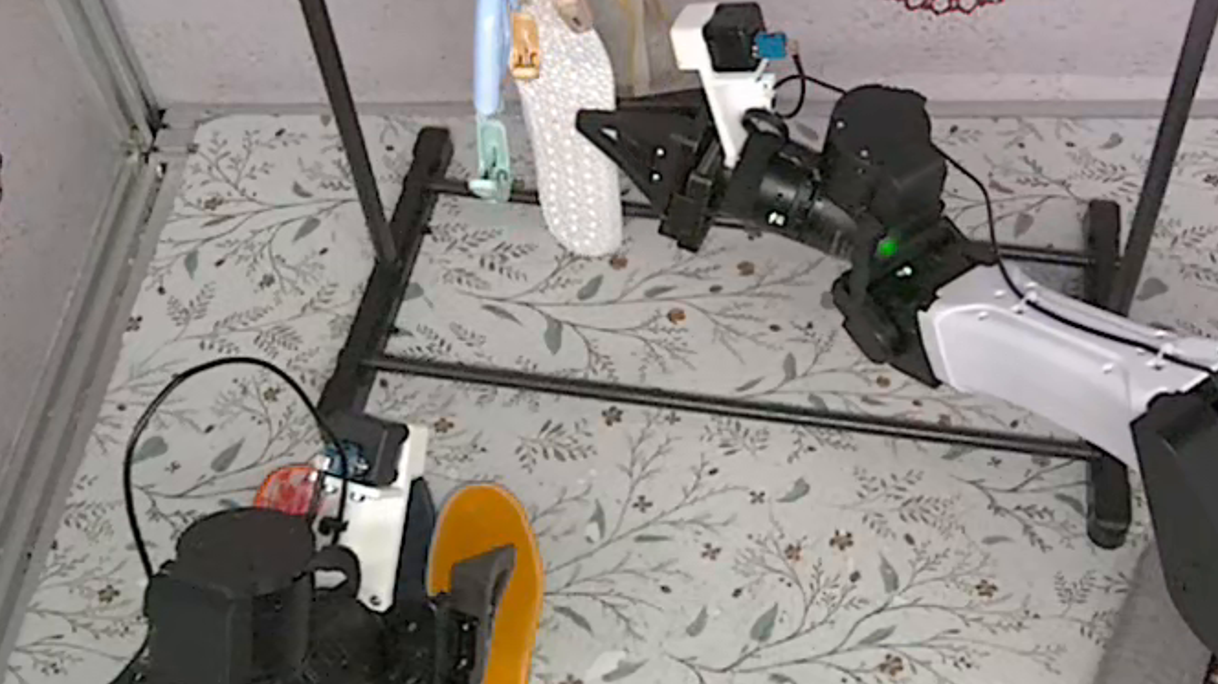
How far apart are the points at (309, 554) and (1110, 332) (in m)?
0.384
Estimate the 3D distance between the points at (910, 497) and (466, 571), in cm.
40.9
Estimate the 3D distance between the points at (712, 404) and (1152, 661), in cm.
35.4
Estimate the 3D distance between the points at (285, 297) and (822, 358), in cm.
43.8
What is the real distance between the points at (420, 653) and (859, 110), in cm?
36.3
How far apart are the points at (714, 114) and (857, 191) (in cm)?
9.4
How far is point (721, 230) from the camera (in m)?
1.148
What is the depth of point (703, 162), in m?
0.798
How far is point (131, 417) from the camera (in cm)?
103.7
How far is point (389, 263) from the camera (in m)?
1.102
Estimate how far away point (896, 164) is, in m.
0.737
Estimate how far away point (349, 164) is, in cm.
100.4
